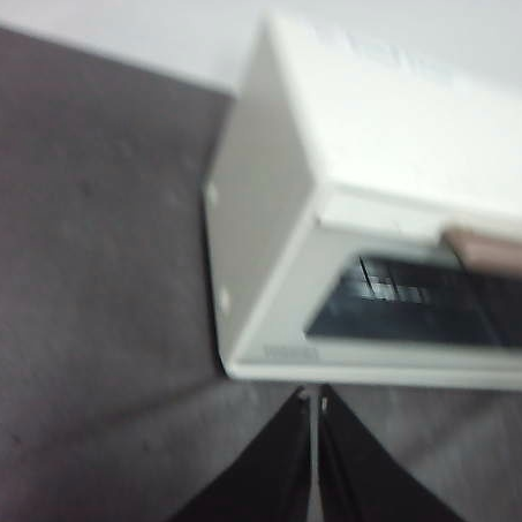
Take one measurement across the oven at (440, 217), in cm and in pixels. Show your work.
Real size ≈ 24.5 cm
Opposite edges: (433, 386), (446, 80)
Apparent size = √((446 - 433)² + (386 - 80)²) = 306 px
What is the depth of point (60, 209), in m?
0.450
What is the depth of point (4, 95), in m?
0.527
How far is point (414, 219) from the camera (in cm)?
27.9
